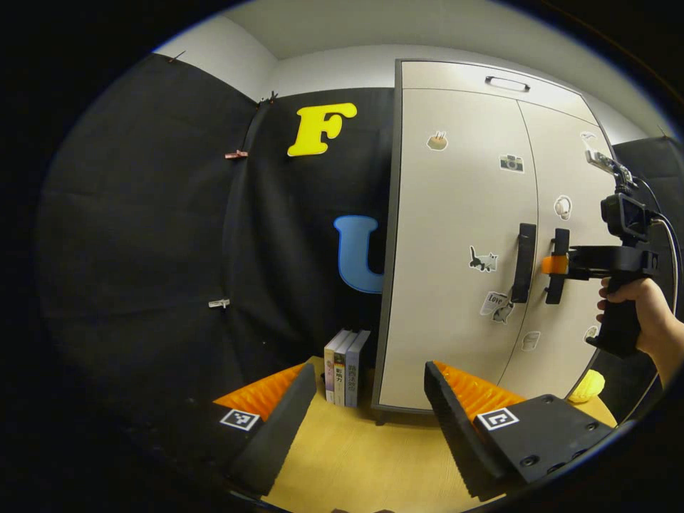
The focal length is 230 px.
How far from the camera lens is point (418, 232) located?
37.6 cm

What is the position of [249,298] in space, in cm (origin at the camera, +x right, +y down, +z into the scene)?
(-41.1, 20.4, 93.5)

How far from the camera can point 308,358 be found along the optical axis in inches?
37.51

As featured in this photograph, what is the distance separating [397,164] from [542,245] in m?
0.319

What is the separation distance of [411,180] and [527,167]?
0.234m

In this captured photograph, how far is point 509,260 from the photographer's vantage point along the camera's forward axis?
317 mm

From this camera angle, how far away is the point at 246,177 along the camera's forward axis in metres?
0.867

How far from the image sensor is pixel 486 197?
1.068 feet

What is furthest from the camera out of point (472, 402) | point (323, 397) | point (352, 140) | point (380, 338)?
point (352, 140)

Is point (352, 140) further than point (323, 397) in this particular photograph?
Yes

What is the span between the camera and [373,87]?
29.46 inches

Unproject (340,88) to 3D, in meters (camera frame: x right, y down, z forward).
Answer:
(-0.041, -0.891, 0.794)

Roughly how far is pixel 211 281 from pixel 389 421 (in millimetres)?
859

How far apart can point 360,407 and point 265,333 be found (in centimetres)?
58.2

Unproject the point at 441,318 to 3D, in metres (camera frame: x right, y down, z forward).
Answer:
(0.177, 0.127, 0.369)

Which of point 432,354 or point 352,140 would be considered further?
point 352,140

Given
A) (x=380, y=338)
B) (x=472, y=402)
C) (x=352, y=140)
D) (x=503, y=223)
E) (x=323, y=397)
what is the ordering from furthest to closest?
(x=352, y=140) → (x=323, y=397) → (x=380, y=338) → (x=503, y=223) → (x=472, y=402)

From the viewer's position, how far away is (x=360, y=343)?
0.599 metres

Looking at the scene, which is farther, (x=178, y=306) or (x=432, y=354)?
(x=178, y=306)

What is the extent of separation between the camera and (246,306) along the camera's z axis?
36.91 inches

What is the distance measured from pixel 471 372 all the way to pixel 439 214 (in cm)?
36.2

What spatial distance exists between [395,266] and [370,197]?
48.0cm

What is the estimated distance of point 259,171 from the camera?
0.862 m
